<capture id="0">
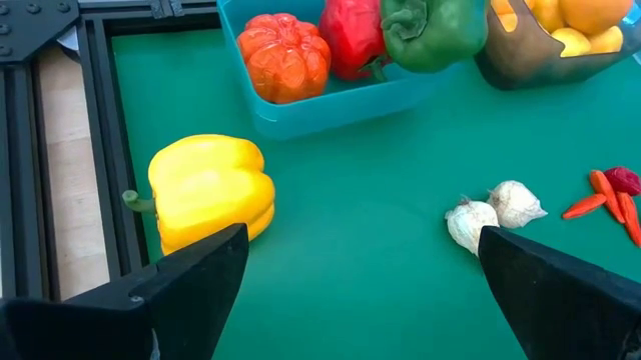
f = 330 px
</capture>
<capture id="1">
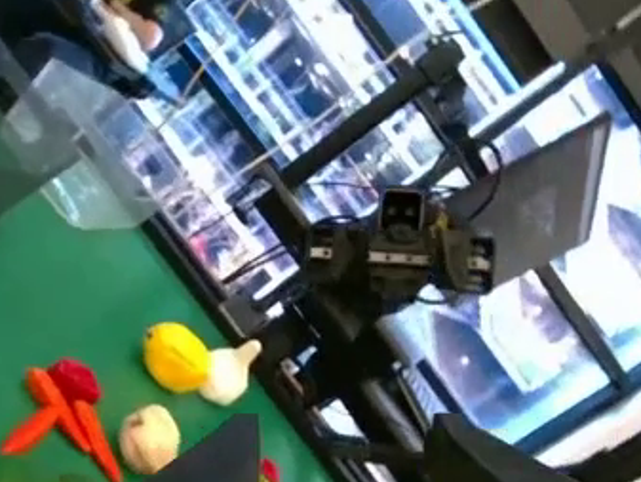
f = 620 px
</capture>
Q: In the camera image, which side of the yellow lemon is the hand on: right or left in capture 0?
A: left
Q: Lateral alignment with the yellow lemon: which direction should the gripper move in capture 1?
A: left
